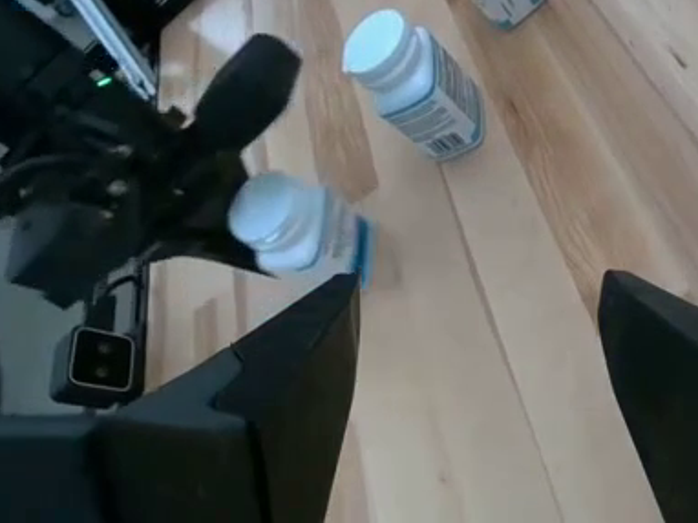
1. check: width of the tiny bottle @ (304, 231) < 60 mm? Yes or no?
yes
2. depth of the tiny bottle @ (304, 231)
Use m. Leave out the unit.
0.299
